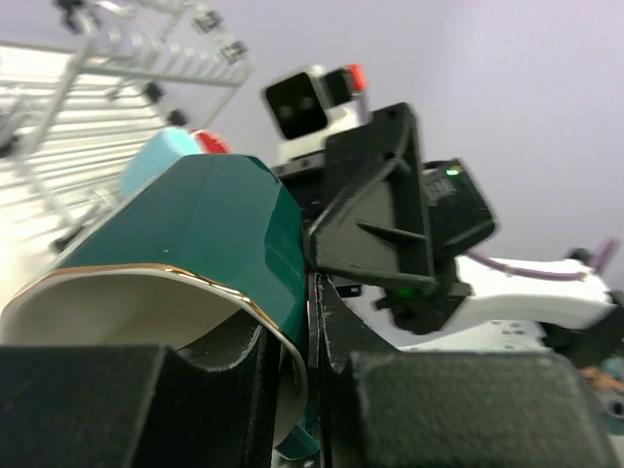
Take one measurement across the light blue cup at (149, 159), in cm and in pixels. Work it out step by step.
Actual span ≈ 10.8 cm
Edges: (121, 176), (191, 136)
Span in the image = sqrt((191 - 121)^2 + (176 - 136)^2) = 81 px
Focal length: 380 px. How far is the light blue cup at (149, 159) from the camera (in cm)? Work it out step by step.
Distance from the camera = focal length * actual span / span in the image = 380 * 10.8 / 81 = 50.7 cm
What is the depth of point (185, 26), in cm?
65.6
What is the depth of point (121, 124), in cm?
66.4
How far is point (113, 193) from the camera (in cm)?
55.8
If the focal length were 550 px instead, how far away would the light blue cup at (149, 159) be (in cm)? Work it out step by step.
Distance from the camera = focal length * actual span / span in the image = 550 * 10.8 / 81 = 73.3 cm
